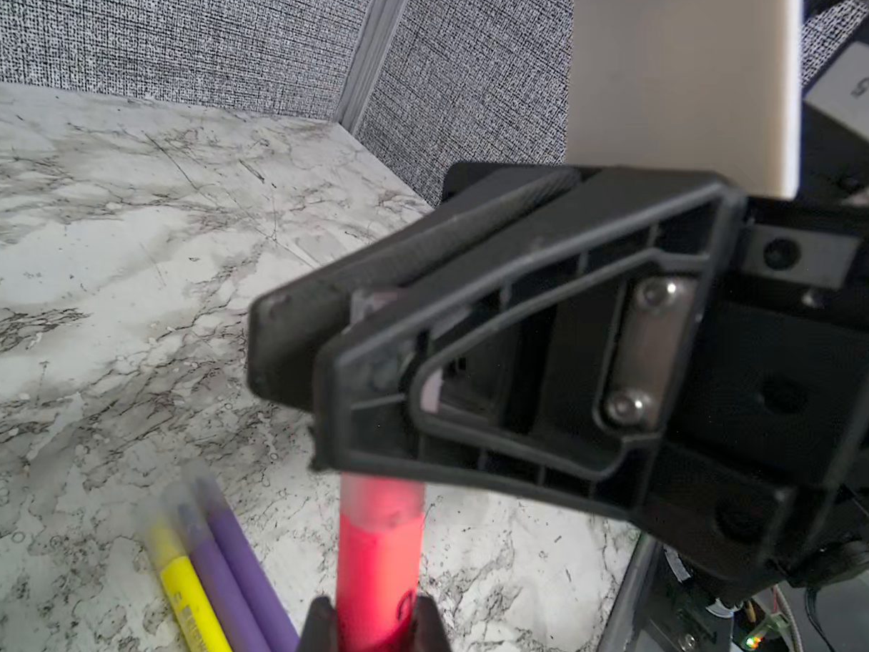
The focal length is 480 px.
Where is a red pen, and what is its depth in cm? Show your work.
Pixel: (380, 550)
Edge pixels: (338, 621), (410, 624)
Apparent size = sqrt((410 - 338)^2 + (624 - 621)^2) = 72 px
Actual size ≈ 1.3 cm
Depth = focal length * actual size / apparent size = 480 * 1.3 / 72 = 8.7 cm
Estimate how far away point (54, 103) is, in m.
0.49
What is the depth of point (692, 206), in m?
0.08
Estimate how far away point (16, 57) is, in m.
0.51
